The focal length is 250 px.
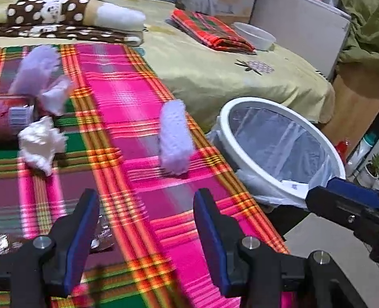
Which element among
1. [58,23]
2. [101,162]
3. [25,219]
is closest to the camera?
[25,219]

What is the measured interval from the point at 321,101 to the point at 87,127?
97.8 cm

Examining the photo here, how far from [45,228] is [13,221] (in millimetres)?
30

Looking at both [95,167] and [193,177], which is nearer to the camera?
[95,167]

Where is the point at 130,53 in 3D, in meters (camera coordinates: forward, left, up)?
(0.470, 0.117, 0.205)

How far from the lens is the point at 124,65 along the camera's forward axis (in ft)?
1.403

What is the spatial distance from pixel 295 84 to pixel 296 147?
0.516 metres

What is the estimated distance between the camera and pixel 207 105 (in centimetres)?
71.3

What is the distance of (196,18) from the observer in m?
1.013

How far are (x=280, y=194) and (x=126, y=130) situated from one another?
0.205 meters

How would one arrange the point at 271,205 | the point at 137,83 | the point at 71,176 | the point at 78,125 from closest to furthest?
the point at 71,176 < the point at 78,125 < the point at 271,205 < the point at 137,83

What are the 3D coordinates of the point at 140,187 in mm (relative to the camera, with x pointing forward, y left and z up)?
(239, 48, -34)

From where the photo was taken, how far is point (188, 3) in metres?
1.283

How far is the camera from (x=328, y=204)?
148 mm

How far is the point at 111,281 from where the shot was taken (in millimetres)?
164

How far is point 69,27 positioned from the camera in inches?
24.86

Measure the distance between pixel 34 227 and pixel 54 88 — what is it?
0.567ft

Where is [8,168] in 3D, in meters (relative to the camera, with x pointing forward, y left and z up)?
(0.198, 0.175, -0.019)

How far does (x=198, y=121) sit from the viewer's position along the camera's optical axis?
73.1cm

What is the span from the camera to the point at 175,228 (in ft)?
0.714

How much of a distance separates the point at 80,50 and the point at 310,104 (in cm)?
89.0

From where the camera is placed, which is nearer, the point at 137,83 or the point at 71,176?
the point at 71,176

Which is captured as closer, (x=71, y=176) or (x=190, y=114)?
(x=71, y=176)
